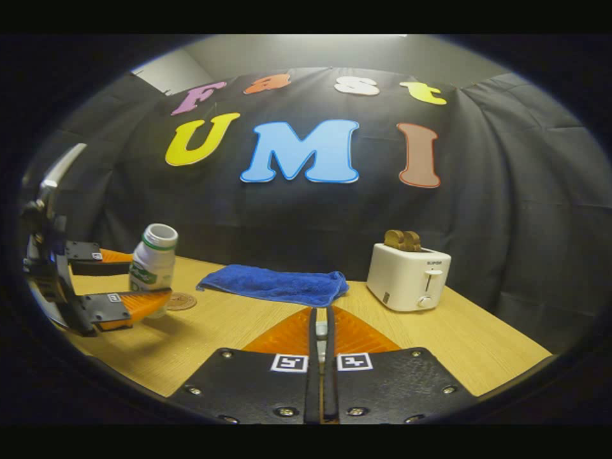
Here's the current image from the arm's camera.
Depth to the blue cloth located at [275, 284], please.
Approximately 17.7 inches

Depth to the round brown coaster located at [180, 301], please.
Approximately 11.9 inches

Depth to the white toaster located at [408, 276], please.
Approximately 13.3 inches

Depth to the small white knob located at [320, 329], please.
Approximately 4.1 inches

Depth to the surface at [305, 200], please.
Approximately 22.4 inches

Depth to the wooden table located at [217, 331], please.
Approximately 9.4 inches

